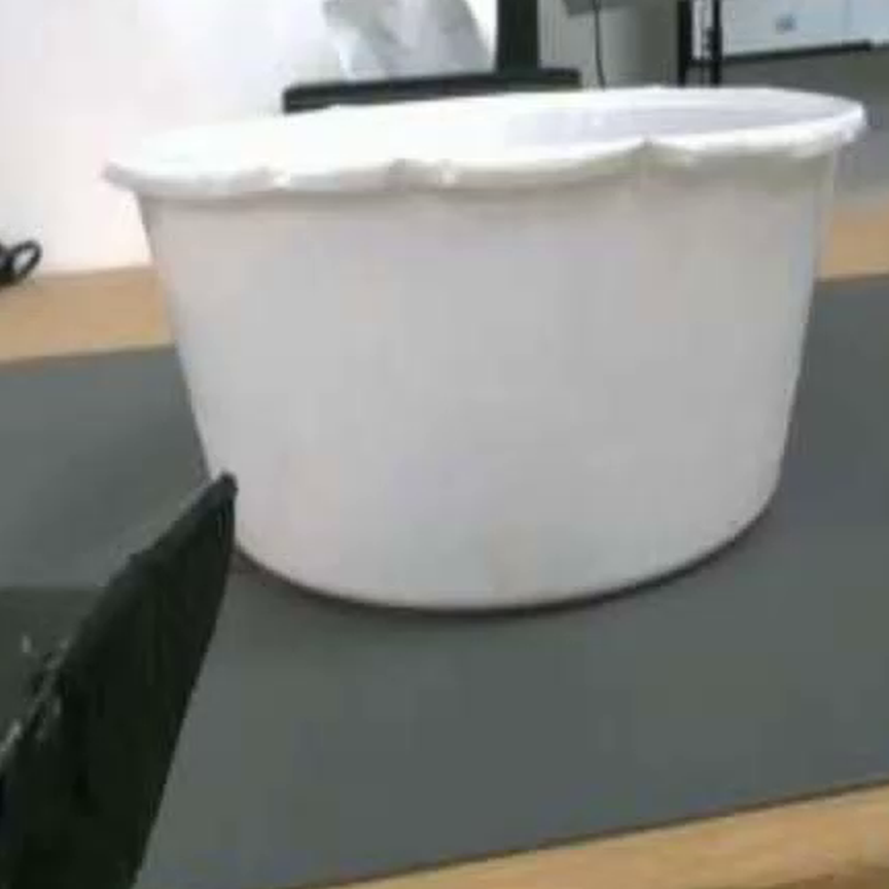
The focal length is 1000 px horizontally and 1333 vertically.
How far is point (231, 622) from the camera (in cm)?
27.3
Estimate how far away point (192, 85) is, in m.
0.76
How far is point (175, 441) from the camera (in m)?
0.41
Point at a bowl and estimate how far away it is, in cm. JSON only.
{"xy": [484, 375], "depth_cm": 23.9}
